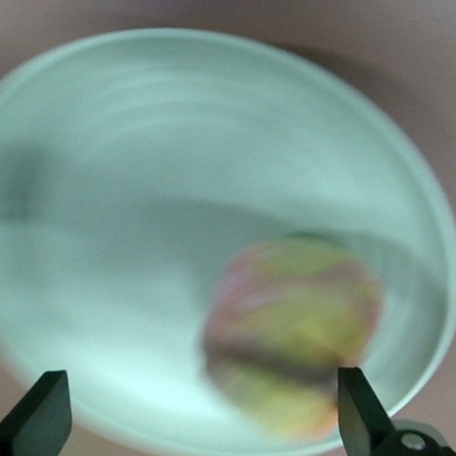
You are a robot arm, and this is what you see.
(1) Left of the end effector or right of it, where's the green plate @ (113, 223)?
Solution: With the gripper as reference, the green plate @ (113, 223) sits to the left.
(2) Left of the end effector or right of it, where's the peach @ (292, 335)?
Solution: With the gripper as reference, the peach @ (292, 335) sits to the right.
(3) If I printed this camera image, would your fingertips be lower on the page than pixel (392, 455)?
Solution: No.
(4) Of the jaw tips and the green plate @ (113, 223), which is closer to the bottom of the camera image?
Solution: The jaw tips are nearer the bottom of the camera image than the green plate @ (113, 223).
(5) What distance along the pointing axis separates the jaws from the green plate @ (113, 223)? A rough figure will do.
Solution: Moving straight along its axis, the tool tip reaches the level of the green plate @ (113, 223) after 2 in.
